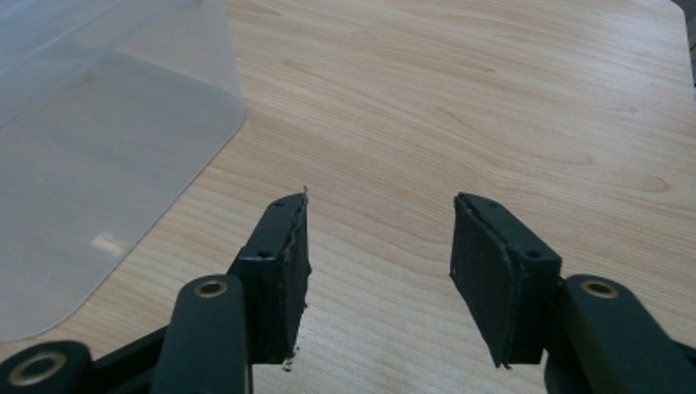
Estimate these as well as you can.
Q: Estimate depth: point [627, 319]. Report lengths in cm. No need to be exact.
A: 6
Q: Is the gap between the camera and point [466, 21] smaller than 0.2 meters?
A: no
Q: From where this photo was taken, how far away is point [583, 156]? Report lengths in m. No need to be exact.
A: 0.23
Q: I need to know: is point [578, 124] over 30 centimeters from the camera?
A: no
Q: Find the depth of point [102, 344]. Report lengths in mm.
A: 160
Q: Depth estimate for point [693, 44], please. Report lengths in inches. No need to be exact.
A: 44
